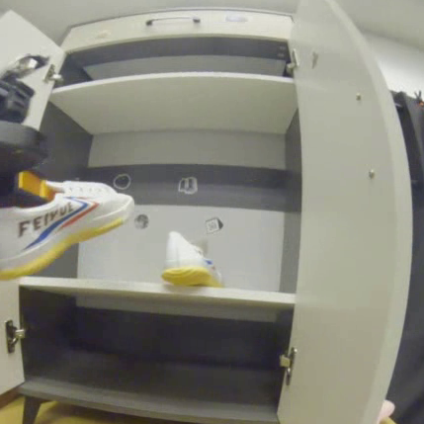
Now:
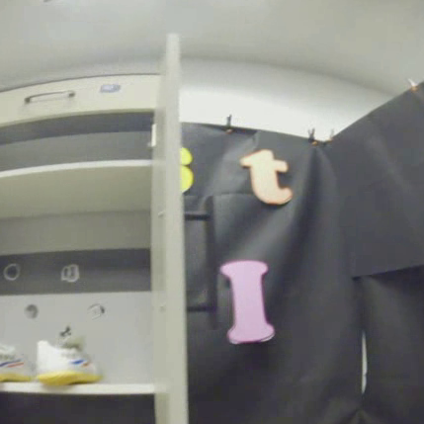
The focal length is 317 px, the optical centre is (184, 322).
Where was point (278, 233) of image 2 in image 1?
hidden
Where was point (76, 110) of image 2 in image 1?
[204, 32]
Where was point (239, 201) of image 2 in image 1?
hidden
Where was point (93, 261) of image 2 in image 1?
[212, 176]
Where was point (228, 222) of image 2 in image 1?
hidden
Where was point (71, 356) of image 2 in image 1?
[203, 254]
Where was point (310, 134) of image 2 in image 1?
[417, 96]
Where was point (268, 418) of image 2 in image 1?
hidden
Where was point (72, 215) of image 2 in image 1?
[193, 132]
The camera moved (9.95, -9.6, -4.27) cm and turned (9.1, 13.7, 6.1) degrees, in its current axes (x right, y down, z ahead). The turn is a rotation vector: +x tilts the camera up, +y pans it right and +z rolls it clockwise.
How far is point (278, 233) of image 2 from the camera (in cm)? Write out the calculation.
In image 1: hidden, so can't triangulate
Estimated depth ≈ 101.1 cm
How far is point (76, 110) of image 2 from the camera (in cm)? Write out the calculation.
In image 1: (204, 32)
Lens distortion: too large to triangulate
Estimated depth ≈ 47.7 cm
